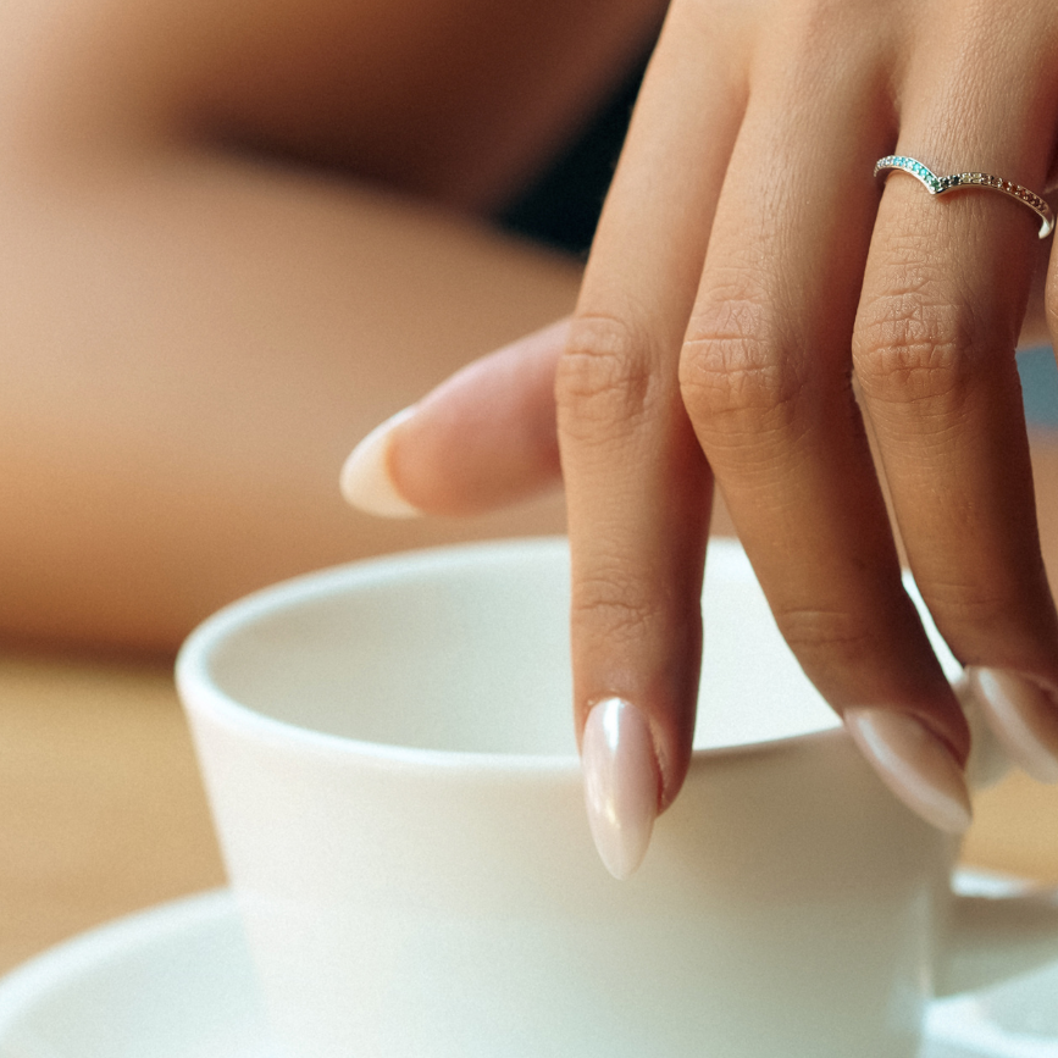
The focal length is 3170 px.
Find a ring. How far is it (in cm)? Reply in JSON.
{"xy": [969, 182], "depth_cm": 31.3}
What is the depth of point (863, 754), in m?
0.294
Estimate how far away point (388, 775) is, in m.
0.282
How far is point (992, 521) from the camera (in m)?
0.310
